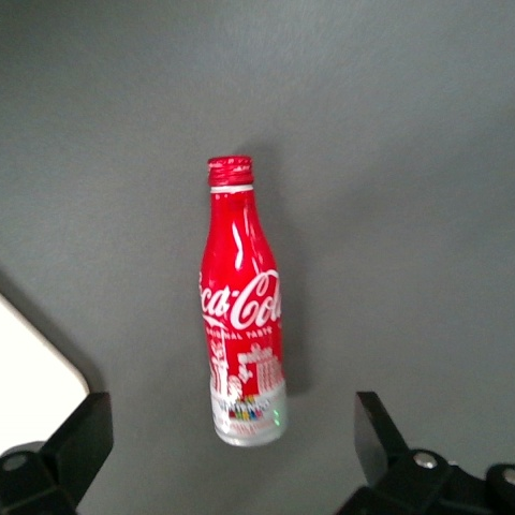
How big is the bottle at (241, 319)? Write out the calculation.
True span: about 18.3 cm
Endpoints: (230, 155), (250, 446)
Span in the image = sqrt((250 - 230)^2 + (446 - 155)^2) = 292 px
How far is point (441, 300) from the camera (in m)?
0.300
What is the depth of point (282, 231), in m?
0.289
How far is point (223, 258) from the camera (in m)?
0.241
